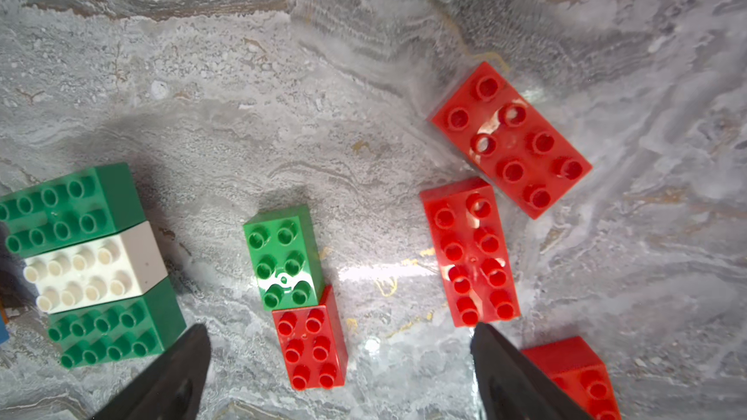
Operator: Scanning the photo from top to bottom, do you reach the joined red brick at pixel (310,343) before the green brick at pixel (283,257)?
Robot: No.
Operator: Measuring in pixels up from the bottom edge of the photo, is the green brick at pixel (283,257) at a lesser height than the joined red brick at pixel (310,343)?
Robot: No.
